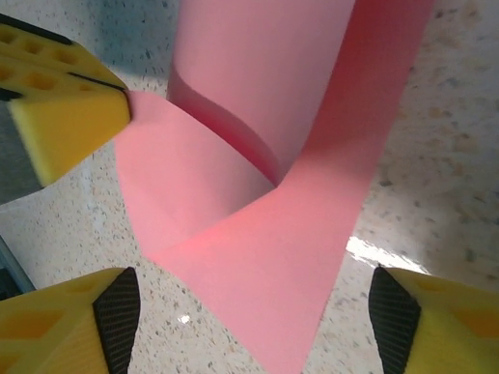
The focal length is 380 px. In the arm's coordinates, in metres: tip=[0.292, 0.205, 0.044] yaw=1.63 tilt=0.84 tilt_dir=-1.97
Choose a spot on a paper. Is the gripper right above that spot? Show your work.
Paper: pixel (261, 267)
Spot straight below the gripper: (335, 245)
Offset right in the image ≈ -0.033 m
Offset up in the image ≈ -0.018 m
Image right, in the arm's axes = (cos(yaw), sin(yaw)) = (cos(1.63), sin(1.63)) = (-0.059, 0.998)
Image up, in the arm's axes = (-sin(yaw), cos(yaw)) = (-0.998, -0.059)
Move = offset right × image right + offset up × image up = -0.033 × (-0.059, 0.998) + (-0.018) × (-0.998, -0.059) = (0.020, -0.032) m
New position = tip + move = (0.292, 0.205) + (0.020, -0.032) = (0.312, 0.173) m
Length of the move = √(0.020² + (-0.032)²) = 0.038 m
Lined up (within 0.02 m)? 0.038 ≥ 0.02, so no
